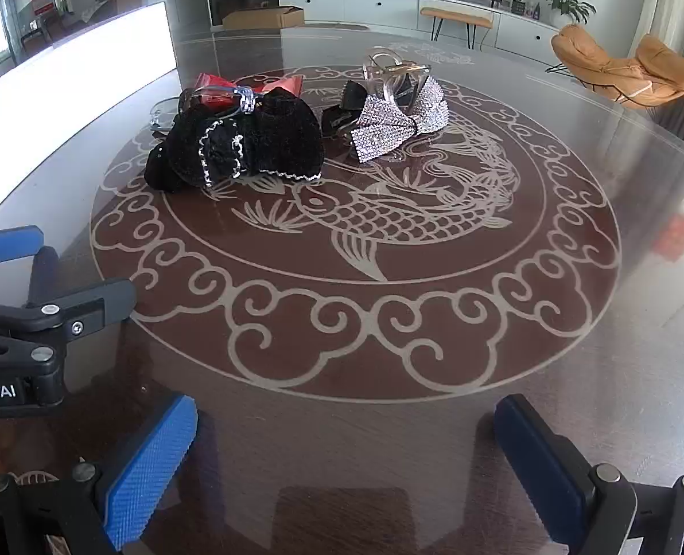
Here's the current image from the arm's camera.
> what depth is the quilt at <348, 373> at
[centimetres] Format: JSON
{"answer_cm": null}
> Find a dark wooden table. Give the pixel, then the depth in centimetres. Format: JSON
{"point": [395, 360], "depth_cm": 13.3}
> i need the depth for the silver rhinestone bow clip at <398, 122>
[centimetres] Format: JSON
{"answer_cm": 21.0}
